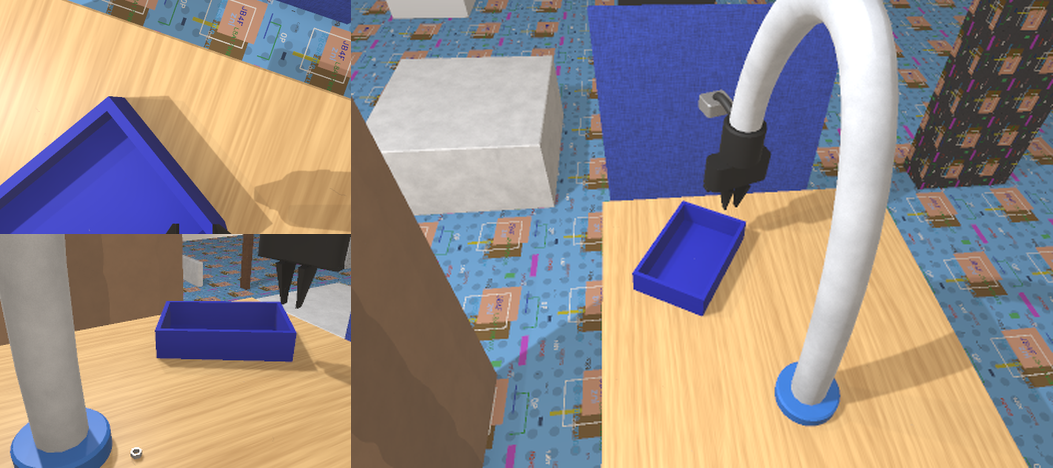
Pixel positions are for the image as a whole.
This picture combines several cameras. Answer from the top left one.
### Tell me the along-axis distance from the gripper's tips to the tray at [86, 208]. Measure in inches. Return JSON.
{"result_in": 2.7}

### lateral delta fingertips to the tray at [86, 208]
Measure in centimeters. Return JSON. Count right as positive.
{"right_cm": -8.1}

